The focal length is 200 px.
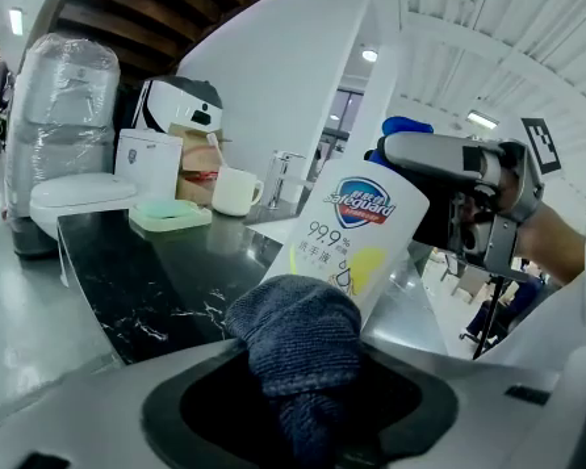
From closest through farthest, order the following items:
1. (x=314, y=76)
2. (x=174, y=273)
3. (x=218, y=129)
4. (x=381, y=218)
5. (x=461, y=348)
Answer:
(x=381, y=218) → (x=174, y=273) → (x=314, y=76) → (x=218, y=129) → (x=461, y=348)

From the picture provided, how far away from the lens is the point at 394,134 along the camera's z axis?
0.442 ft

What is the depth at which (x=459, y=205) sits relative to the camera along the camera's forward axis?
0.166 m

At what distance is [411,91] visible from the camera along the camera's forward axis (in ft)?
8.124

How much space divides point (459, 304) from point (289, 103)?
3.557 m

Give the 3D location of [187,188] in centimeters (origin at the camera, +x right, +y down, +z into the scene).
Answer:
(-54.9, -24.1, 95.8)

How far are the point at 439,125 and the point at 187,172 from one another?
4.052 m

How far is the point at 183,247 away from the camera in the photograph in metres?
0.237

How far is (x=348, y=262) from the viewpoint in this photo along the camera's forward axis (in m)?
0.126

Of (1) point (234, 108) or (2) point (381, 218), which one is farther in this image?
(1) point (234, 108)

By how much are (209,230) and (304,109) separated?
120.1cm

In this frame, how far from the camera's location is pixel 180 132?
93.1 cm

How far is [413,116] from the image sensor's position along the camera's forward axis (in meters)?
3.130

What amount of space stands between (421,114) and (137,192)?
4224 mm

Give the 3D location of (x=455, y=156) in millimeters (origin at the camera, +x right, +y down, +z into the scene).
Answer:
(120, -59, 117)

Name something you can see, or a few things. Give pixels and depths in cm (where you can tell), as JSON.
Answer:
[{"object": "bunched dark blue cloth", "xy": [297, 342]}, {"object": "white dispenser", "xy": [356, 235], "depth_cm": 12.6}]

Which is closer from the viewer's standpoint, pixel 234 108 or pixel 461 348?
pixel 234 108

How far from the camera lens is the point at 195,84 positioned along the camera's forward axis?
1.023 metres
